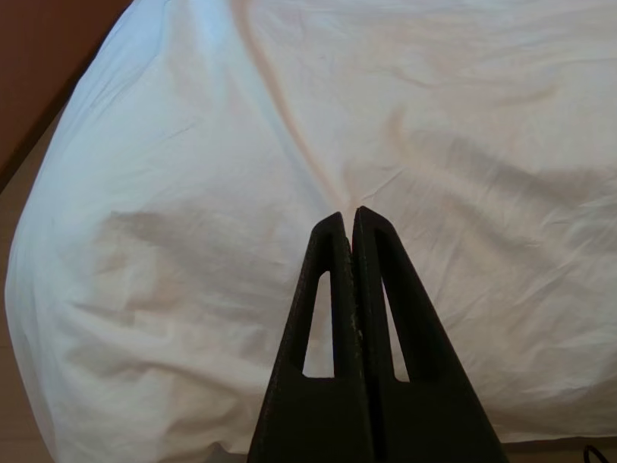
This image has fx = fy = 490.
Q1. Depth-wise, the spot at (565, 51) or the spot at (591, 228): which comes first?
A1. The spot at (591, 228)

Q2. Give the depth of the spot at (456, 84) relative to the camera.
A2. Approximately 38.7 centimeters

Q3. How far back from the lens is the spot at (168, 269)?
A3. Approximately 37.1 centimeters

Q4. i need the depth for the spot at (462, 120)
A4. Approximately 36.2 centimeters

